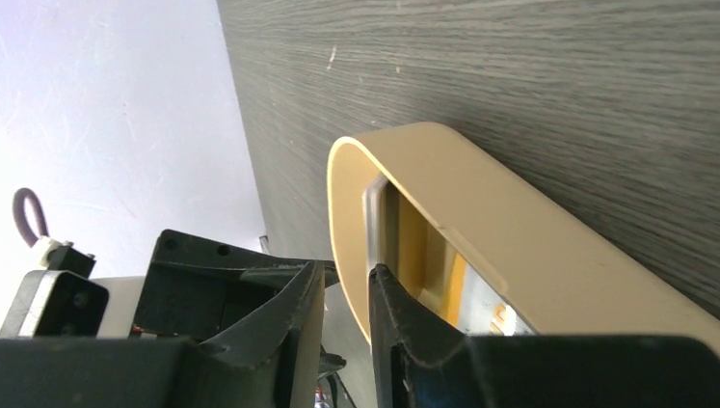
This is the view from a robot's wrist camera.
If you measured straight from the spot at 594,42 to the spot at 510,59 with a ruler, what would you get?

Around 29 millimetres

is the spot at 711,68 further away than 45 millimetres from cam
(Y/N)

Y

Quick check: how far is the spot at 711,68 from the spot at 299,229?

Around 428 millimetres

